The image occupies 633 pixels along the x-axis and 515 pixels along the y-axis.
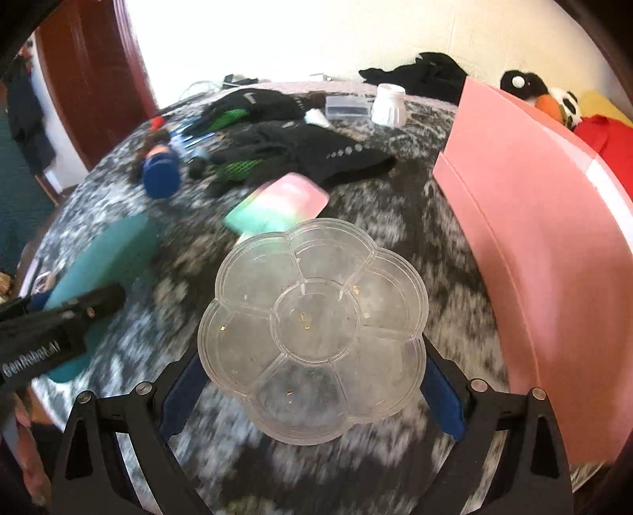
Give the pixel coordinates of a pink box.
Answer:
(534,238)

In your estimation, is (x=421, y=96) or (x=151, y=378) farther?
(x=421, y=96)

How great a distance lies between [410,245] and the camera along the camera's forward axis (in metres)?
0.19

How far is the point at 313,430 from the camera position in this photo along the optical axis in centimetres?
7.7

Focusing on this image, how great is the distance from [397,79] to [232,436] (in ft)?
2.25

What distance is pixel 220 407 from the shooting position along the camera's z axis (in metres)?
0.13

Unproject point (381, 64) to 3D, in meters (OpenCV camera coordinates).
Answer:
(0.188, -0.545, 0.459)

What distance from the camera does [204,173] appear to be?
25.7 centimetres

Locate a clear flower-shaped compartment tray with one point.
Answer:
(313,329)

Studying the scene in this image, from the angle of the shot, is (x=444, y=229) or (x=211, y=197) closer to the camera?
(x=444, y=229)

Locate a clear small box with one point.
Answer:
(346, 107)

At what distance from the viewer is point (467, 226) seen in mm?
188

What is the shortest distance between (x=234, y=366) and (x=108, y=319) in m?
0.17

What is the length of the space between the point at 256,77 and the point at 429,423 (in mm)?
836

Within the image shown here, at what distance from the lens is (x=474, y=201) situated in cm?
17.2

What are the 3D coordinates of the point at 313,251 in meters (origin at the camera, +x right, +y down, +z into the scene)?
(0.001, -0.007, 0.099)

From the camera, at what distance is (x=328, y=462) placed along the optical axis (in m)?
0.11

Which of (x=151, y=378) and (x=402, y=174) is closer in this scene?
(x=151, y=378)

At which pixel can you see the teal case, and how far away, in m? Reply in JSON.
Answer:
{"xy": [103, 262], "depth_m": 0.126}

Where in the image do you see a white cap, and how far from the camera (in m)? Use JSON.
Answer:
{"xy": [390, 105], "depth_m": 0.279}

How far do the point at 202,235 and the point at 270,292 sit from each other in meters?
0.14

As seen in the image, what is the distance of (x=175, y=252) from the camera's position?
7.68 inches
